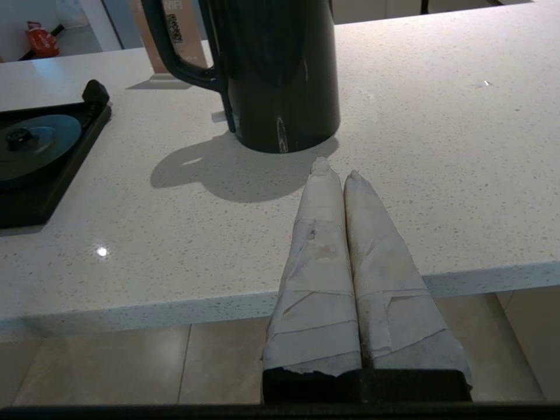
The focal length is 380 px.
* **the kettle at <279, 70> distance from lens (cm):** 38.4
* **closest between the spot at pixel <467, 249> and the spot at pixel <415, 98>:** spot at pixel <467, 249>
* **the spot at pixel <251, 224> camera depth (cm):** 37.2
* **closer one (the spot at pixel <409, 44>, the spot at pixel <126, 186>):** spot at pixel <126, 186>
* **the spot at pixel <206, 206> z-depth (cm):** 40.1
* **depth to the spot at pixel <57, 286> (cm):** 35.5
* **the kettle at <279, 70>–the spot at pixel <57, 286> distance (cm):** 29.4
